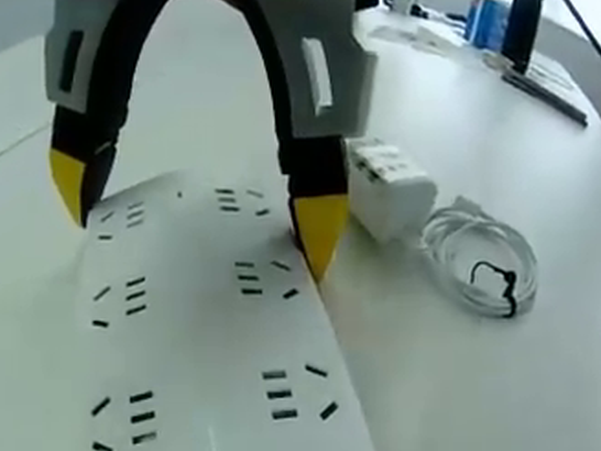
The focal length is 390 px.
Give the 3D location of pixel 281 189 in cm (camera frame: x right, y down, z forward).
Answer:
(-1.1, -2.1, 23.1)

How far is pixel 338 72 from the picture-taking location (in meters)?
0.118

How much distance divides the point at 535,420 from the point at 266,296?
0.133 m

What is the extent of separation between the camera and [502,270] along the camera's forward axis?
19.0 cm

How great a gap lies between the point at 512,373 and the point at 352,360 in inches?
3.15

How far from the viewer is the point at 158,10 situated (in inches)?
5.02

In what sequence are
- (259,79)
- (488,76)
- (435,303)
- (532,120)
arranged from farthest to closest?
(488,76) → (532,120) → (259,79) → (435,303)

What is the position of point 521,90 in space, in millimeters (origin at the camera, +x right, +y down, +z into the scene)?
(378, -246, 559)

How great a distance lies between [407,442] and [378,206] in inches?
4.31

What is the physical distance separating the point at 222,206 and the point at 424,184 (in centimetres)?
10.0

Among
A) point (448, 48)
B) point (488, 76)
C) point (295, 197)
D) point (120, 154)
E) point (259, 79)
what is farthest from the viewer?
point (448, 48)

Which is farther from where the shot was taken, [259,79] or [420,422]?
[259,79]

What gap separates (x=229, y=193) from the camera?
0.563ft

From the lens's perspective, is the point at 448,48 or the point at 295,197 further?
the point at 448,48

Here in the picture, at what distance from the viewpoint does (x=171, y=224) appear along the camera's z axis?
0.492 feet

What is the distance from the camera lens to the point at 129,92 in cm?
14.8

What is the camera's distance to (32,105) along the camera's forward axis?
334 millimetres

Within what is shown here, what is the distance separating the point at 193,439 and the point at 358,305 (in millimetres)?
101

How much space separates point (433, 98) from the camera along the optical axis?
0.405 meters

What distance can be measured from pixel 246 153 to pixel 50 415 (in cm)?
19.9

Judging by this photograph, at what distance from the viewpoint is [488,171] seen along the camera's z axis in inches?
11.49

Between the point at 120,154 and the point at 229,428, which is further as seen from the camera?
the point at 120,154

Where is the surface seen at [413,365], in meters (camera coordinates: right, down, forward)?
(0.049, 0.056, 0.150)
